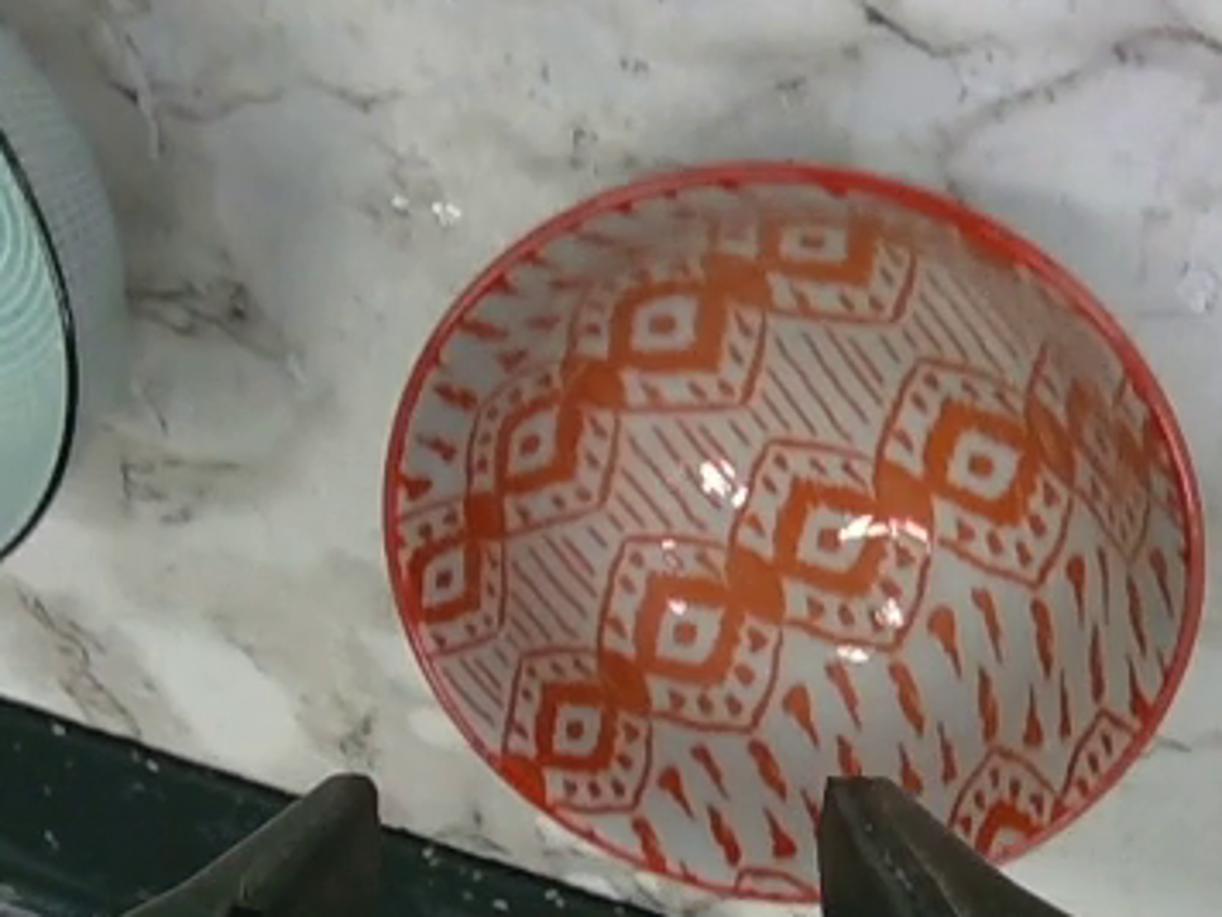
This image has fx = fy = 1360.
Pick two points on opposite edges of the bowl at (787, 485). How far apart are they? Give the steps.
True span ≈ 11.4 cm
Edges: (400, 605), (1184, 445)
Span in the image = √((1184 - 400)² + (605 - 445)²) = 800 px
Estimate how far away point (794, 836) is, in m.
0.23
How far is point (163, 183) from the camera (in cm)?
24.5
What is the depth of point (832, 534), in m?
0.24
